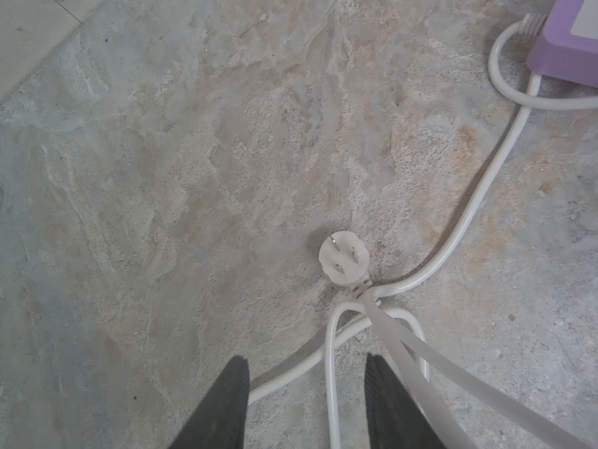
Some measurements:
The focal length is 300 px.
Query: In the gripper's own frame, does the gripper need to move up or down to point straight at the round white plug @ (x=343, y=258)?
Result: down
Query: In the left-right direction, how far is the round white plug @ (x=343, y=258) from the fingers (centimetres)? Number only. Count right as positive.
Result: 2.6
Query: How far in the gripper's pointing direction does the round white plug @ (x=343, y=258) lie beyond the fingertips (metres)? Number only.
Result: 0.119
